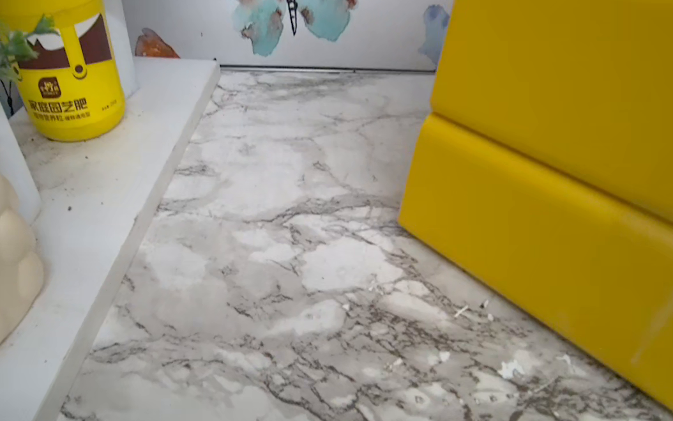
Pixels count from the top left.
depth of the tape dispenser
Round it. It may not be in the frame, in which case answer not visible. not visible
I want to know how far pixel (620, 419) is from the camera. Round it. Maybe 8 in.
what is distance of pixel (329, 146) to the camera
Round it. Its depth is about 14 in.
